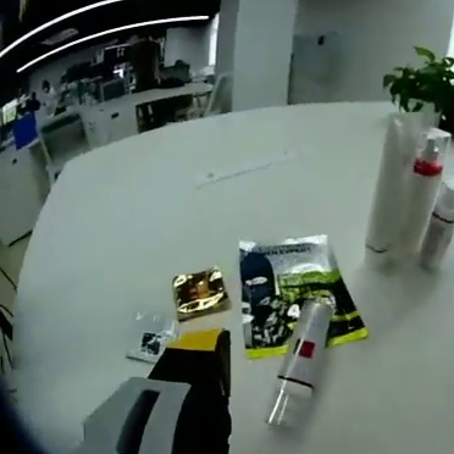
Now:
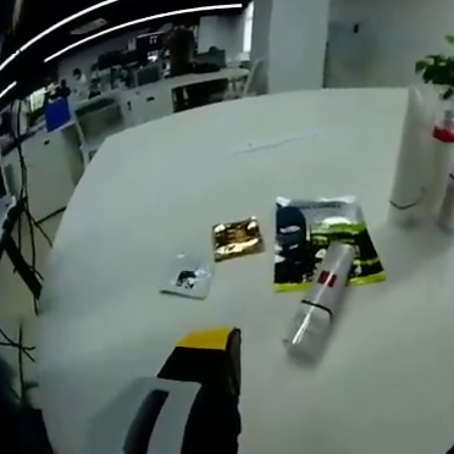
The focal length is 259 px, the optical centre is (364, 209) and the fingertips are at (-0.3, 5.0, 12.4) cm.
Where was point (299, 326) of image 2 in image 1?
[279, 405]
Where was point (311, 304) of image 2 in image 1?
[289, 379]
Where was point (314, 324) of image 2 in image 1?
[294, 400]
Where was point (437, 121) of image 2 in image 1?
[418, 153]
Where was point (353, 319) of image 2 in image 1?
[336, 386]
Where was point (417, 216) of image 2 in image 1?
[397, 257]
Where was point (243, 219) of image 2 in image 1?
[205, 269]
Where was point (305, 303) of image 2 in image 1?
[282, 378]
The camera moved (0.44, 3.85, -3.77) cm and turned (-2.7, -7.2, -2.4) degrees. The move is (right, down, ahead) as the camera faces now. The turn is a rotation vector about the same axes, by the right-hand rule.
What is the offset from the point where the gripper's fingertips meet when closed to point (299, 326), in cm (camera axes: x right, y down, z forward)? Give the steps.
In image 1: (279, 405)
Lens distortion: too large to triangulate
Depth ≈ 19.6 cm
Right of the camera ≈ -5.4 cm
Down from the camera ≈ 9.7 cm
Offset = (right, down, depth) − fingertips = (-5.4, 9.7, 19.6) − (-0.3, 5.0, 12.4) = (-5.1, 4.7, 7.2) cm
Is that point where the fingertips would close? no
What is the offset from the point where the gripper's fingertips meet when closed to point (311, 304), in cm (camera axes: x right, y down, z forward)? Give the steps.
In image 1: (289, 379)
Lens distortion: too large to triangulate
Depth ≈ 20.6 cm
Right of the camera ≈ -4.5 cm
Down from the camera ≈ 8.0 cm
Offset = (right, down, depth) − fingertips = (-4.5, 8.0, 20.6) − (-0.3, 5.0, 12.4) = (-4.2, 3.0, 8.2) cm
Is that point where the fingertips would close? no
